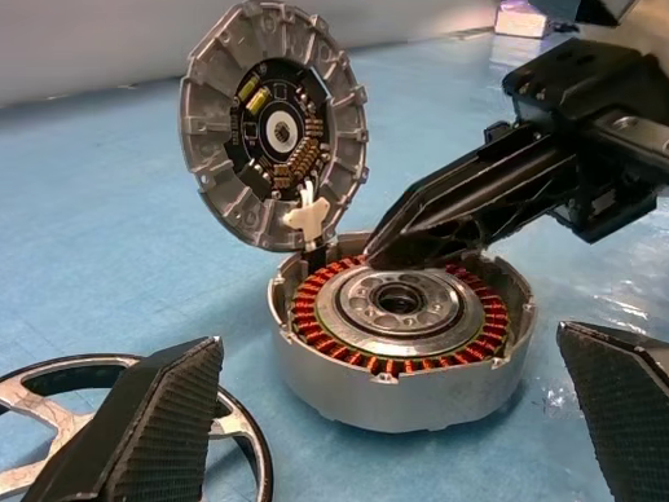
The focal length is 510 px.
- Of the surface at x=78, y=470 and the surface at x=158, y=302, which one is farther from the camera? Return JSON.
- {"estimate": "surface at x=158, y=302"}
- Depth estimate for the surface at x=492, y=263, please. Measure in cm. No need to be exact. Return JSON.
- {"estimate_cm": 20}
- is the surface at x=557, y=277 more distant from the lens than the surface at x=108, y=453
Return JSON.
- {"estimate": true}
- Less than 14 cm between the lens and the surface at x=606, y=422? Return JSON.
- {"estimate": true}
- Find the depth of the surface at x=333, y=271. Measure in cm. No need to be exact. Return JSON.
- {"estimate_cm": 21}
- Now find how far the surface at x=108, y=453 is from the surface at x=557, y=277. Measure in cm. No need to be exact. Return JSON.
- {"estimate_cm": 24}
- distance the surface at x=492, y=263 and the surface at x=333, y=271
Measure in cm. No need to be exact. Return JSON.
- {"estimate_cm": 6}
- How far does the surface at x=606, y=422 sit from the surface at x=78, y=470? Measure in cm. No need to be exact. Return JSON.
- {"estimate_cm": 8}
